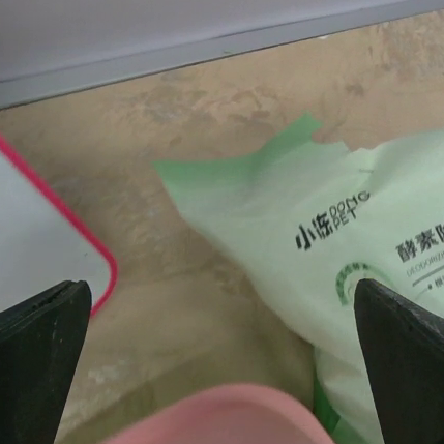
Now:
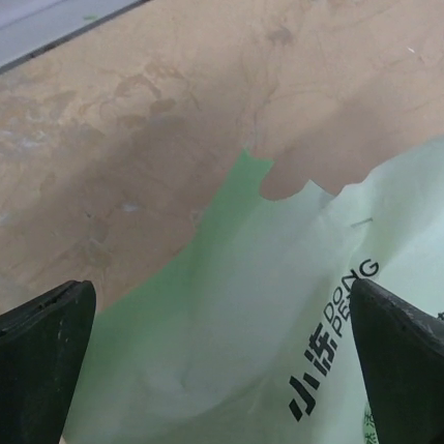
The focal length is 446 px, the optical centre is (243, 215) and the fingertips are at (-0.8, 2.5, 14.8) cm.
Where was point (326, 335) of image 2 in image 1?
[327, 221]
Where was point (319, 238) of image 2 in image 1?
[337, 170]
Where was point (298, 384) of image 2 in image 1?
[303, 231]
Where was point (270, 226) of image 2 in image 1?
[310, 155]
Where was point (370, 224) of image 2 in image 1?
[371, 174]
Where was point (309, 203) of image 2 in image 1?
[337, 151]
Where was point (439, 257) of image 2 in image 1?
[410, 200]
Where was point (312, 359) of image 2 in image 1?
[315, 226]
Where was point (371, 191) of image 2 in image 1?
[375, 155]
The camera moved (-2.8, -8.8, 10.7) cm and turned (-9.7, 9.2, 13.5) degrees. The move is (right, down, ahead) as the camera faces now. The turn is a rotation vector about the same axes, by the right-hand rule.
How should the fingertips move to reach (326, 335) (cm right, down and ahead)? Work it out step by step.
Match in image 1: (327, 221)
Lens distortion: small
Without the rotation = (327, 221) rotated by (9.7, -9.2, -13.5) degrees = (246, 135)
Shift in y = 135 − 335 = -200 px
Pixels from centre = 135 − 215 = -80 px
Depth = (focal length × move down − pixels from centre × move ahead) / shift = (446 × (-8.8) − (-80) × 10.7) / (-200) = (-3924.8 − (-856)) / (-200) = -3068.8 / (-200) = 15.3 cm
Right of the camera = (x − centre x) × depth / focal length = (326 − 243) × 15.3 / 446 = 2.8 cm
Down from the camera = (y − centre y) × depth / focal length = (335 − 215) × 15.3 / 446 = 4.1 cm
Offset = (right, down, depth) − fingertips = (2.8, 4.1, 15.3) − (-0.8, 2.5, 14.8) = (3.6, 1.6, 0.5) cm
Would the fingertips close on that exact spot? maybe
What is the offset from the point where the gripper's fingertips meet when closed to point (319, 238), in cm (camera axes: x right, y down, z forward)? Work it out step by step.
Match in image 1: (337, 170)
Lens distortion: small
Without the rotation = (337, 170) rotated by (9.7, -9.2, -13.5) degrees = (244, 81)
Shift in y = 81 − 238 = -157 px
Pixels from centre = 81 − 215 = -134 px
Depth = (focal length × move down − pixels from centre × move ahead) / shift = (446 × (-8.8) − (-134) × 10.7) / (-157) = (-3924.8 − (-1433.8)) / (-157) = -2491 / (-157) = 15.9 cm
Right of the camera = (x − centre x) × depth / focal length = (319 − 243) × 15.9 / 446 = 2.7 cm
Down from the camera = (y − centre y) × depth / focal length = (238 − 215) × 15.9 / 446 = 0.8 cm
Offset = (right, down, depth) − fingertips = (2.7, 0.8, 15.9) − (-0.8, 2.5, 14.8) = (3.5, -1.7, 1.1) cm
Would the fingertips close on that exact spot? no
